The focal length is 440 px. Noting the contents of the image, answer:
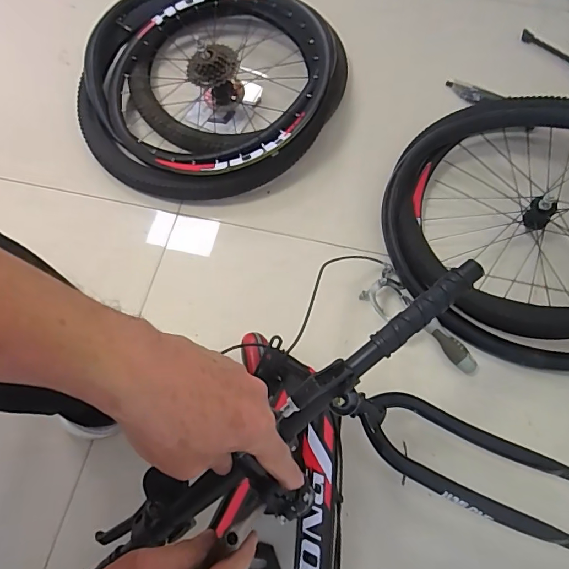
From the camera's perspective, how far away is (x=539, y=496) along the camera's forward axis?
2.186ft

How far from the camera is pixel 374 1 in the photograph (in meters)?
1.121

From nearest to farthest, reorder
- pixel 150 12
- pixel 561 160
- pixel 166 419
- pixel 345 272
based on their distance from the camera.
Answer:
pixel 166 419 → pixel 345 272 → pixel 561 160 → pixel 150 12

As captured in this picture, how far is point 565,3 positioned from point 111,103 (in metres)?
1.086

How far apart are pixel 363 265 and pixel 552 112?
1.423ft

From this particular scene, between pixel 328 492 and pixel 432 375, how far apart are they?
28.1cm

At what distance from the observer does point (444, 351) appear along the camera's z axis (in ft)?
2.426

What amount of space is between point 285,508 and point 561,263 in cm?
71.8

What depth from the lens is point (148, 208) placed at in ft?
2.951

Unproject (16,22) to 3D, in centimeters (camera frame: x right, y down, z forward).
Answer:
(-68.9, -67.3, 115.5)

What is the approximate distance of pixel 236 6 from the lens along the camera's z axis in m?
1.003

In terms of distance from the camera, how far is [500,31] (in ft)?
3.465

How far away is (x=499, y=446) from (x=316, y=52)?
788 millimetres

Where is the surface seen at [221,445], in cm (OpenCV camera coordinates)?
(-3.9, 9.9, 27.0)

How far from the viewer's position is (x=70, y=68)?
1.050 m

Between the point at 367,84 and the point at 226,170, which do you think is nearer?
the point at 226,170

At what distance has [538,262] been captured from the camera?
784mm

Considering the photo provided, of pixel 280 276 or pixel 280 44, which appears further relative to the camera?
pixel 280 44

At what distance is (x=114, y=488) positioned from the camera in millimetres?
700

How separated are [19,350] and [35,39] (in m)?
1.182

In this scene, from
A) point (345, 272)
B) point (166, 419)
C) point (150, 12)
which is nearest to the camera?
point (166, 419)

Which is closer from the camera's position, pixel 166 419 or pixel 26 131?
pixel 166 419

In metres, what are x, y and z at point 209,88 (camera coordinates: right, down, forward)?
(-0.153, -0.401, 0.904)
